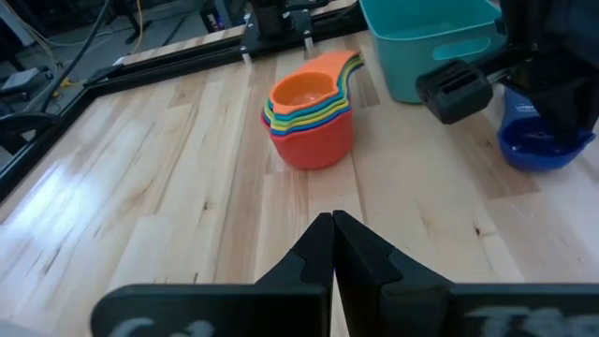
How far does the point at (x=24, y=281) lie from the point of view of this shot (cm)? Just the number.
27.8
Depth reading at the point at (x=570, y=85) (cm)? Just the number.
18.0
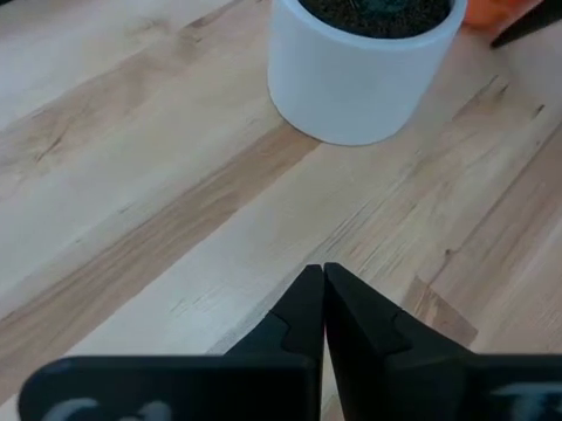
How far does the point at (x=408, y=339) lie from the point of view of this shot (cm)? Just the number.
6.2
Depth reading at the point at (x=189, y=177) (cm)? Just the number.
21.2
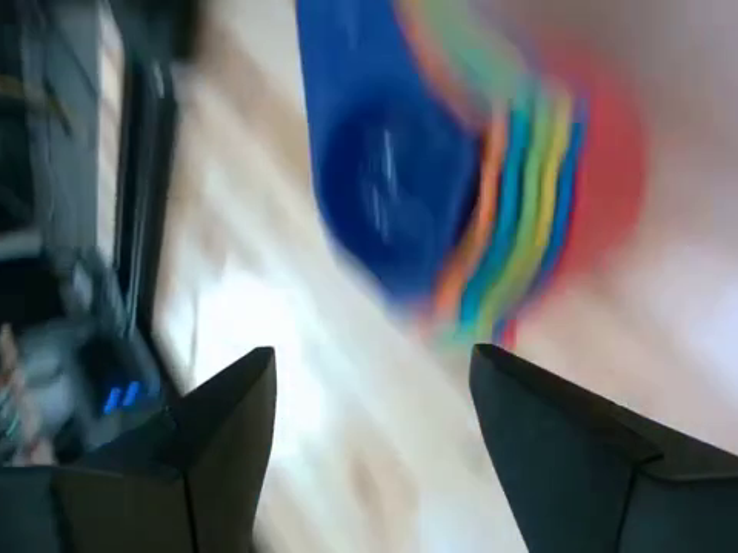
How far does the point at (x=149, y=76) lie from the point of view of this shot (cm)? Just the number.
33.9
Depth reading at the point at (x=643, y=122) (cm)? Just the number.
14.3
